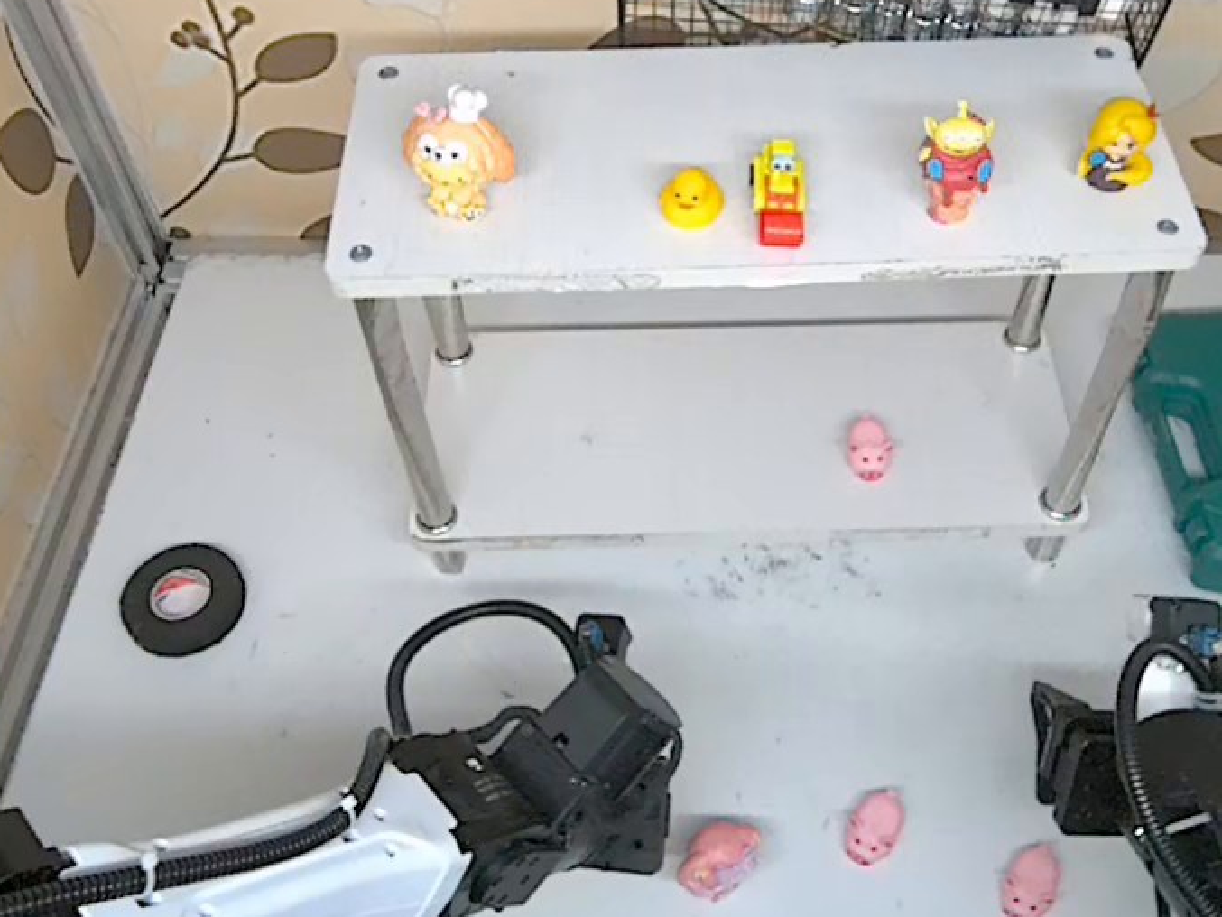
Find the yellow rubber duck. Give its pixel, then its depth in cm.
(692, 197), 73.9 cm
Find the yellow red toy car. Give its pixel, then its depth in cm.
(778, 172), 75.0 cm
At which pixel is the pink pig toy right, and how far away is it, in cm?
(869, 450), 97.6 cm
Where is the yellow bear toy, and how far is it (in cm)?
(1118, 154), 76.1 cm
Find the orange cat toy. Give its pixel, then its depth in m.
(455, 157), 0.722 m
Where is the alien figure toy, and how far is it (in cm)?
(957, 159), 71.7 cm
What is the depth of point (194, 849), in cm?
50.9
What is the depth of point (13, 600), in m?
1.054
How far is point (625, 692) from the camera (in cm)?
67.3
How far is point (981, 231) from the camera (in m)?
0.762
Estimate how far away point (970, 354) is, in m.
1.069
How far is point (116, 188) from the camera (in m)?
1.192
